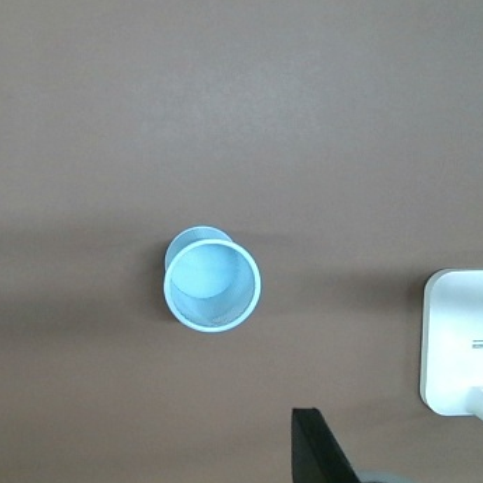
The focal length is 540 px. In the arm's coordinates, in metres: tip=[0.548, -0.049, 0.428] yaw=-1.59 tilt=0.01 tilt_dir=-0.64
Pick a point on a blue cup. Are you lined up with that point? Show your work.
Blue cup: at (210, 282)
Spot straight below the gripper: (152, 232)
Error right in the image ≈ 0.061 m
Error up in the image ≈ -0.054 m
Image right, in the arm's axes = (cos(yaw), sin(yaw)) = (cos(-1.59), sin(-1.59)) = (-0.019, -1.000)
Image up, in the arm's axes = (-sin(yaw), cos(yaw)) = (1.000, -0.019)
Move = error right × image right + error up × image up = 0.061 × (-0.019, -1.000) + (-0.054) × (1.000, -0.019) = (-0.055, -0.060) m
New position = tip + move = (0.548, -0.049) + (-0.055, -0.060) = (0.493, -0.109) m
Distance to move = √((-0.055)² + (-0.060)²) = 0.081 m
Lined up (within 0.02 m)? 0.081 ≥ 0.02, so no
